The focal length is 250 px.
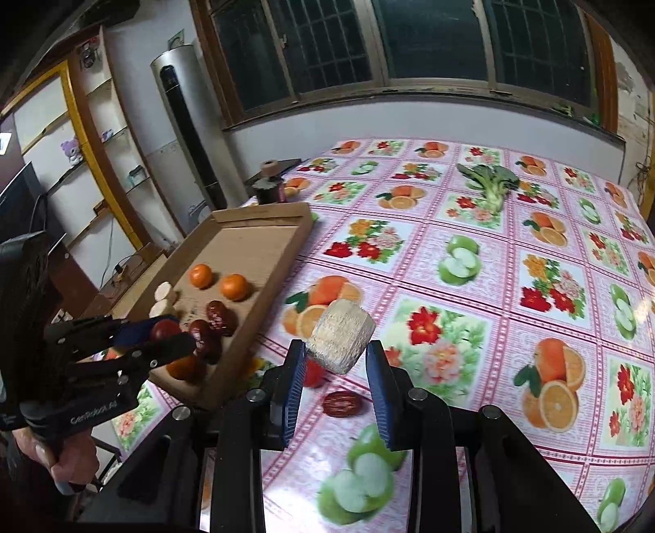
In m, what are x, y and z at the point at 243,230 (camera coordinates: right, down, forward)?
(-0.158, -0.090, 0.415)

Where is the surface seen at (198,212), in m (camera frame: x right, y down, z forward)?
(-1.261, -0.651, 2.039)

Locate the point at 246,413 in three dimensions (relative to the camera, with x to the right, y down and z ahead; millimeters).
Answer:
(-26, 39, 64)

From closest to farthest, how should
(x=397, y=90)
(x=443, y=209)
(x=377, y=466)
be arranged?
(x=377, y=466) → (x=443, y=209) → (x=397, y=90)

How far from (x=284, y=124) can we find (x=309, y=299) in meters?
1.706

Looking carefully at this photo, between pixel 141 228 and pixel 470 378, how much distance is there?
224.0cm

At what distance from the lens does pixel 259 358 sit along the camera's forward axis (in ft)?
0.768

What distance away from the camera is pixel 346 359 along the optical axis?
11.2 centimetres

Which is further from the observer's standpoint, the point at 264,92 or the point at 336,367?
the point at 264,92

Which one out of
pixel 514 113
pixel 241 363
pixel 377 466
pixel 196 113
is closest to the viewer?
pixel 377 466

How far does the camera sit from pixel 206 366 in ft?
0.761

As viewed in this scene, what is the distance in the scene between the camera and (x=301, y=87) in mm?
1387

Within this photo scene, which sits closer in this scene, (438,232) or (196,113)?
(438,232)

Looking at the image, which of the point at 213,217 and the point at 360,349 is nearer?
the point at 360,349

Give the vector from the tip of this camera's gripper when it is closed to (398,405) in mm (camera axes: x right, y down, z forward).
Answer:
(19, 2, -59)

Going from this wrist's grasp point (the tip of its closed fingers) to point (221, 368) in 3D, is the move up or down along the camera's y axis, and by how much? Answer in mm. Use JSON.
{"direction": "down", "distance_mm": 38}

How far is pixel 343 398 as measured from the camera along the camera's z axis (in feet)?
0.571

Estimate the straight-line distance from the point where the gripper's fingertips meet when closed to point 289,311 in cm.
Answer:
15.1

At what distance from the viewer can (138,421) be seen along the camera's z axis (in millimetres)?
186

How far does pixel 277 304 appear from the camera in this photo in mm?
283

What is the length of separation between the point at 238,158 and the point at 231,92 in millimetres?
641

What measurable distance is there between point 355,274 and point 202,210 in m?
2.280

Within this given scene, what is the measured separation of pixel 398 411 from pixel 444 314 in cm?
18.0

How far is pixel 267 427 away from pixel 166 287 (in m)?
0.331

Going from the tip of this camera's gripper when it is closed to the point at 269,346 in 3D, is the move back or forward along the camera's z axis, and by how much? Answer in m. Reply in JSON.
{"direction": "forward", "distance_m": 0.113}

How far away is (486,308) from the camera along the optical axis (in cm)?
21.7

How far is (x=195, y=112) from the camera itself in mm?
1377
